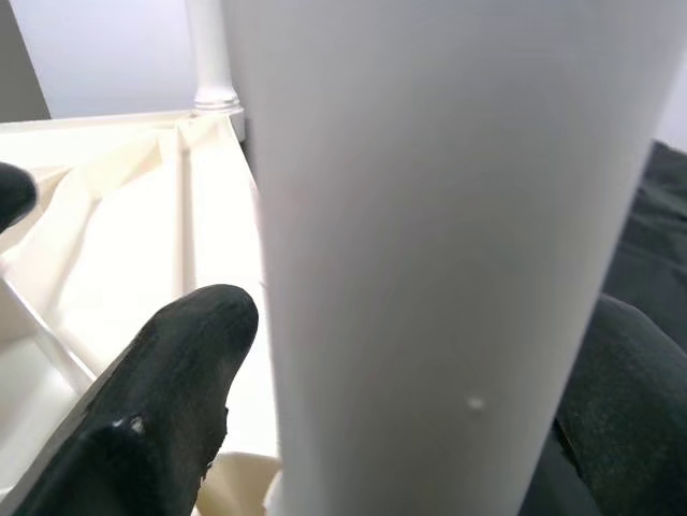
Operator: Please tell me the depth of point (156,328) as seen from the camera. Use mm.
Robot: 69 millimeters.
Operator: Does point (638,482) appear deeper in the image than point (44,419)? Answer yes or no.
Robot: No.
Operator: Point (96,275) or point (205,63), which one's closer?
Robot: Point (96,275).
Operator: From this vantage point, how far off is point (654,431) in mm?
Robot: 60 millimeters.
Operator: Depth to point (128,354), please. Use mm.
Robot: 63 millimeters.
